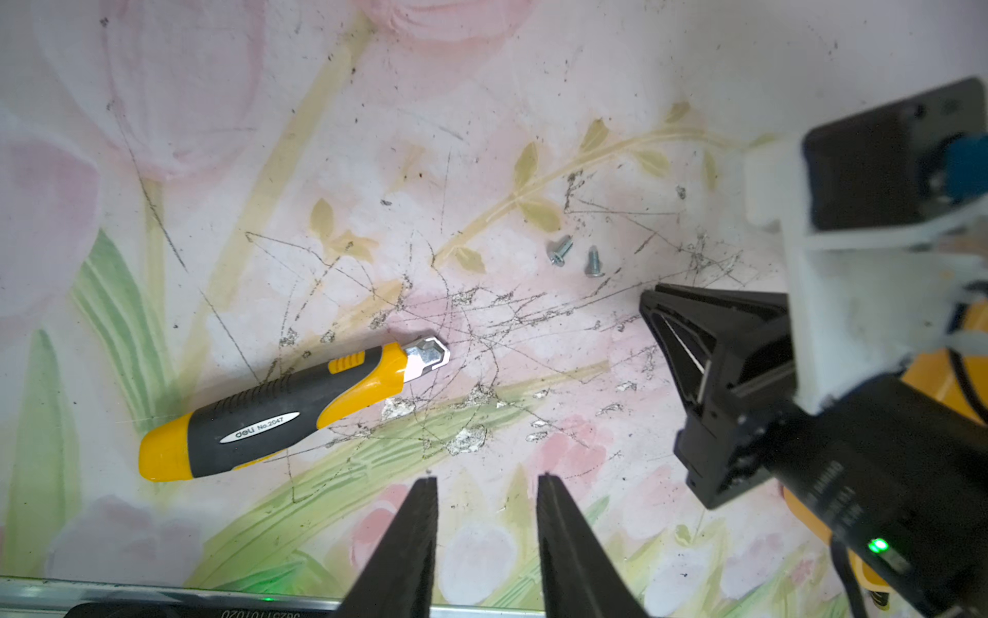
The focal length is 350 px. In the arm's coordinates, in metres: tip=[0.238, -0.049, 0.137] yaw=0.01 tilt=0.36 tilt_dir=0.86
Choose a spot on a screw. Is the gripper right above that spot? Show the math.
Screw: at (557, 254)
Where the gripper would land: (440, 351)
Offset right in the image ≈ 0.074 m
Offset up in the image ≈ 0.052 m
Image right, in the arm's axes = (cos(yaw), sin(yaw)) = (cos(0.01), sin(0.01)) = (1.000, 0.010)
Image up, in the arm's axes = (-sin(yaw), cos(yaw)) = (-0.010, 1.000)
Move = offset right * image right + offset up * image up = 0.074 * (1.000, 0.010) + 0.052 * (-0.010, 1.000) = (0.073, 0.053) m
Target = tip + move = (0.238, -0.049) + (0.073, 0.053) = (0.311, 0.004) m
Distance to move = sqrt(0.073^2 + 0.053^2) = 0.090 m
Lined up (within 0.02 m)? 0.090 >= 0.02, so no
